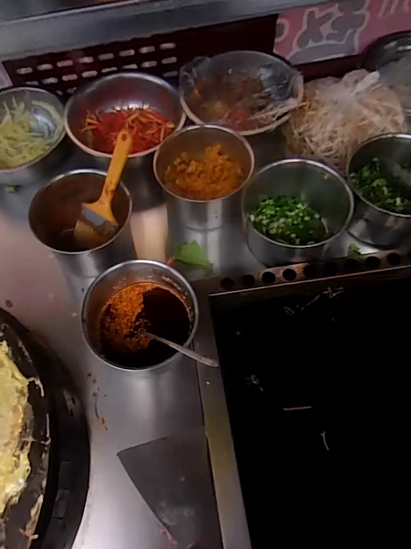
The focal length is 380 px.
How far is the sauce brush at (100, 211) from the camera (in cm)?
57.0
